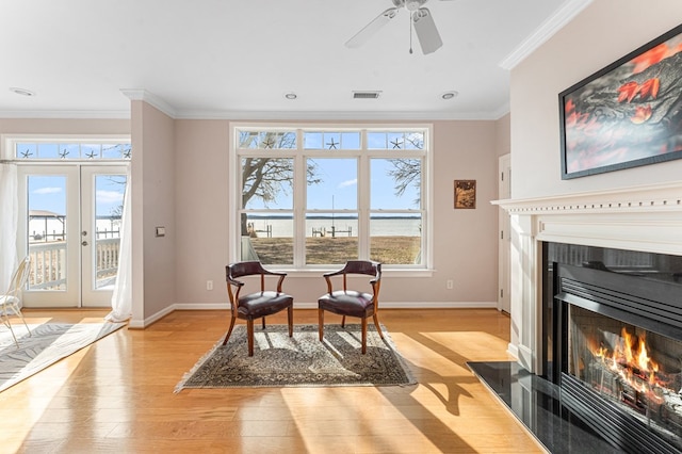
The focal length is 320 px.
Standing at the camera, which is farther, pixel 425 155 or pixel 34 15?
pixel 425 155

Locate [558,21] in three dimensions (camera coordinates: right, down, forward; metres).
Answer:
(1.55, -1.46, 2.27)

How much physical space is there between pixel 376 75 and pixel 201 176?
2634 millimetres

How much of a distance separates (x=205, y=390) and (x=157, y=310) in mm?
2052

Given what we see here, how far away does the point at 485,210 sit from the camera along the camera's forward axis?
438 centimetres

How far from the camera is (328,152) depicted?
4426 mm

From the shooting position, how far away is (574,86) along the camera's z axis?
211 centimetres

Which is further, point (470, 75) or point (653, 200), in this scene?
point (470, 75)

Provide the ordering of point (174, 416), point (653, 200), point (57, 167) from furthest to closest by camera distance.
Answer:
point (57, 167), point (174, 416), point (653, 200)

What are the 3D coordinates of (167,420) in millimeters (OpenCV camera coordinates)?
(-1085, 1212, 2004)

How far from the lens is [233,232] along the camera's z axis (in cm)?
438

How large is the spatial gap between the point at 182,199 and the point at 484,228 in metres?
4.12

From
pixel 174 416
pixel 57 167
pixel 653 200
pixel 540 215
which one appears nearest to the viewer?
pixel 653 200

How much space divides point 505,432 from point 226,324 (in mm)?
3007

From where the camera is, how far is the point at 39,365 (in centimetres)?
273

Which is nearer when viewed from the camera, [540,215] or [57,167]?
[540,215]

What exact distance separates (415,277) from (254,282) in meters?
2.19

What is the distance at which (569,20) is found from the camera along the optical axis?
2207 millimetres

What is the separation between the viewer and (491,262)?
4.37m

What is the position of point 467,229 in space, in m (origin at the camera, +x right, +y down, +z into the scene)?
(1.73, 0.04, 4.39)

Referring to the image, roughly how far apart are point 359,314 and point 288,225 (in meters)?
1.96

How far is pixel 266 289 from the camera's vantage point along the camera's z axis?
434 centimetres

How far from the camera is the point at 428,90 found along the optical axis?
11.8ft
